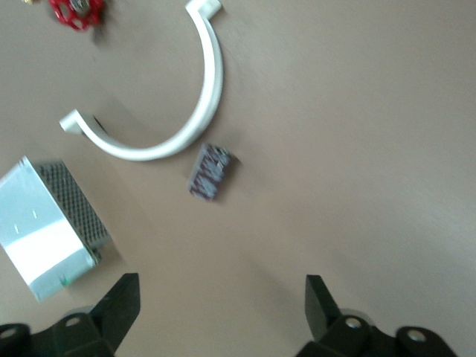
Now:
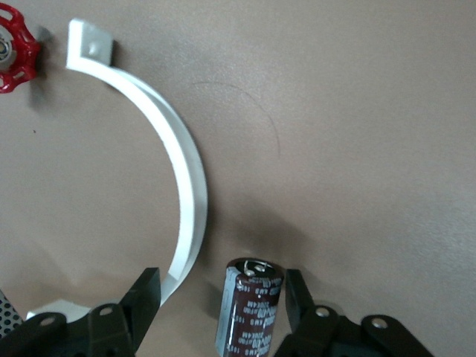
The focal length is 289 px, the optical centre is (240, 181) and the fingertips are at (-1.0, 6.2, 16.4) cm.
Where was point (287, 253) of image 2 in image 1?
[240, 148]
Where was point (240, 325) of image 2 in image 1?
[199, 172]
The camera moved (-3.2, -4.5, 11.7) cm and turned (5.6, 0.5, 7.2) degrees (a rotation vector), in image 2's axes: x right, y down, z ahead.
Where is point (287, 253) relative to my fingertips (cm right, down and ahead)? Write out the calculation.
In image 1: (240, 148)
Lens distortion: small
Corrected for the turn = (240, 148) rotated by (-5.6, -0.5, -7.2) degrees = (235, 177)
Shift in y = 177 - 253 = -76 px
Pixels from centre = 177 - 181 = -4 px
Depth = (focal length * move down - pixels from centre * move ahead) / shift = (289 * (-4.5) - (-4) * 11.7) / (-76) = (-1300.5 - (-46.8)) / (-76) = -1253.7 / (-76) = 16.5 cm
Right of the camera = (x - centre x) * depth / focal length = (287 - 240) * 16.5 / 289 = 2.7 cm
Down from the camera = (y - centre y) * depth / focal length = (253 - 181) * 16.5 / 289 = 4.1 cm
From the fingertips = (right, down, depth) - fingertips = (2.7, 4.1, 16.5) - (-1.0, 6.2, 16.4) = (3.7, -2.1, 0.1) cm
Would the fingertips close on that exact spot? no
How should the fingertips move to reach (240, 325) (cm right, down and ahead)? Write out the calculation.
In image 1: (199, 172)
Lens distortion: small
Corrected for the turn = (199, 172) rotated by (-5.6, -0.5, -7.2) degrees = (197, 206)
Shift in y = 206 - 325 = -119 px
Pixels from centre = 206 - 181 = 25 px
Depth = (focal length * move down - pixels from centre * move ahead) / shift = (289 * (-4.5) - 25 * 11.7) / (-119) = (-1300.5 - 292.5) / (-119) = -1593 / (-119) = 13.4 cm
Right of the camera = (x - centre x) * depth / focal length = (240 - 240) * 13.4 / 289 = 0.0 cm
Down from the camera = (y - centre y) * depth / focal length = (325 - 181) * 13.4 / 289 = 6.7 cm
From the fingertips = (right, down, depth) - fingertips = (0.0, 6.7, 13.4) - (-1.0, 6.2, 16.4) = (1.0, 0.5, -3.0) cm
Would the fingertips close on that exact spot? maybe
